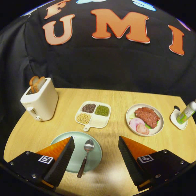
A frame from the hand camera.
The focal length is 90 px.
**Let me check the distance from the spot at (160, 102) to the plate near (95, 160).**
Around 21.8 inches, point to point.

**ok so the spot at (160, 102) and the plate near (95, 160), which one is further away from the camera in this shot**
The spot at (160, 102) is further away.

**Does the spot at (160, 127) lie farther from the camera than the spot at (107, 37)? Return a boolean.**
False

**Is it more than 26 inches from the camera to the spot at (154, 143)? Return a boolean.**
False

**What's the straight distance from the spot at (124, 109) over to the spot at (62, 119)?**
Estimated: 13.5 inches.

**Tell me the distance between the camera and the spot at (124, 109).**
18.7 inches from the camera.

